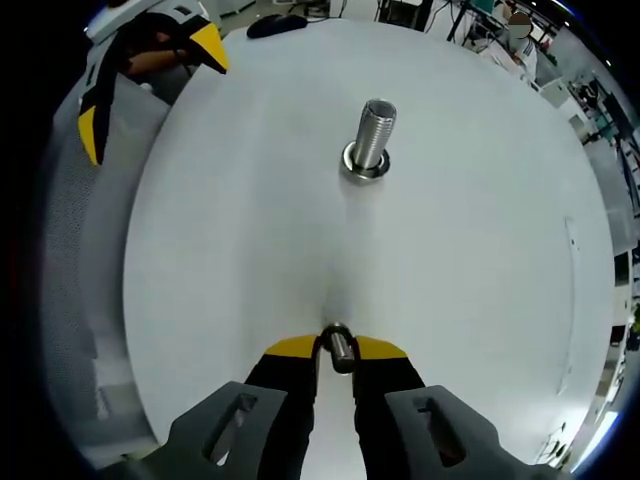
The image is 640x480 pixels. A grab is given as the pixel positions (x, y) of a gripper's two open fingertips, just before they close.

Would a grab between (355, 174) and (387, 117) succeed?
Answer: Yes

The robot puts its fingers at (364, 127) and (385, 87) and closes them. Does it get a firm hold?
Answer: No

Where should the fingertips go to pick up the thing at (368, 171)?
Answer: [[340, 134], [400, 154]]

